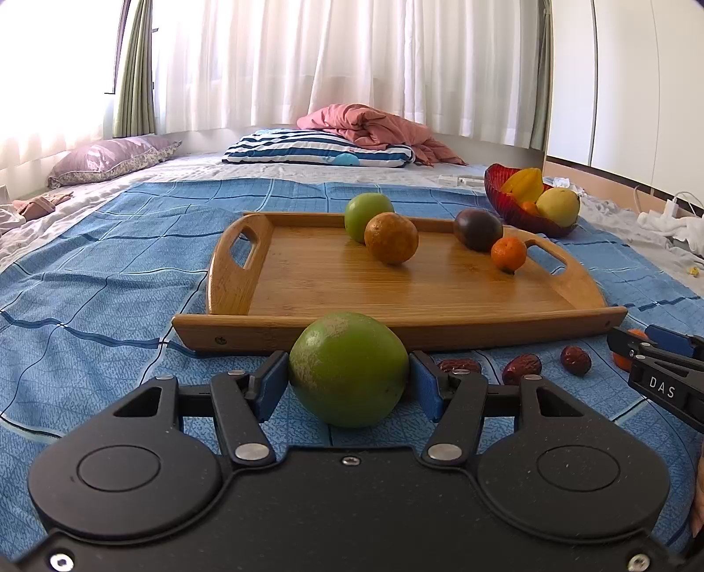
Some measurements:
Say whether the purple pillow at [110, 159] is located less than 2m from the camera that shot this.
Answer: Yes
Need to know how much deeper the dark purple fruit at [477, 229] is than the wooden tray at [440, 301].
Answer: Around 0.106m
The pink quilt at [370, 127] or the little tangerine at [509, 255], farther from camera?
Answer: The pink quilt
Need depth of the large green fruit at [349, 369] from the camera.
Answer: Around 0.128m
